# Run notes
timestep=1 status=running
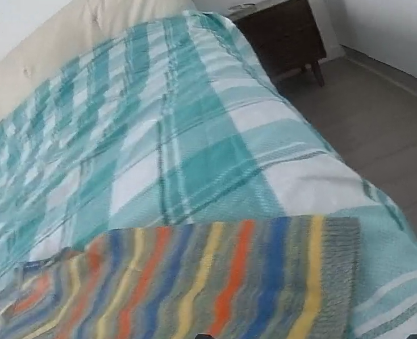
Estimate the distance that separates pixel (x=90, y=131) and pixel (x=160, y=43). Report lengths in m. 0.57
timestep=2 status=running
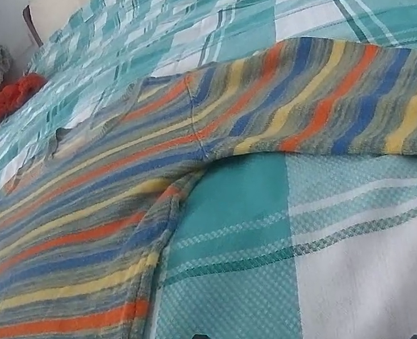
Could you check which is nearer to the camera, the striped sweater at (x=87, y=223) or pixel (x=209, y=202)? pixel (x=209, y=202)
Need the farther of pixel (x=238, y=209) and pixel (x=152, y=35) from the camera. pixel (x=152, y=35)
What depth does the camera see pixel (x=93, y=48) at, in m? 1.35
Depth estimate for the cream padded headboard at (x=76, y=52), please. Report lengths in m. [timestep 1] 1.54
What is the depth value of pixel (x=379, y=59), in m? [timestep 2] 0.23
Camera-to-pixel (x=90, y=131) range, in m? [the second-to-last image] 0.94
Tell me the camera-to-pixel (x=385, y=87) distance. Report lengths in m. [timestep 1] 1.33
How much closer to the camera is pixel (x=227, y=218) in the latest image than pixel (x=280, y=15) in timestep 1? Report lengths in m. 1.22
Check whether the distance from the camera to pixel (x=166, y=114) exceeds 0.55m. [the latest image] no
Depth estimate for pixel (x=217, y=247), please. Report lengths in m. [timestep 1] 0.25
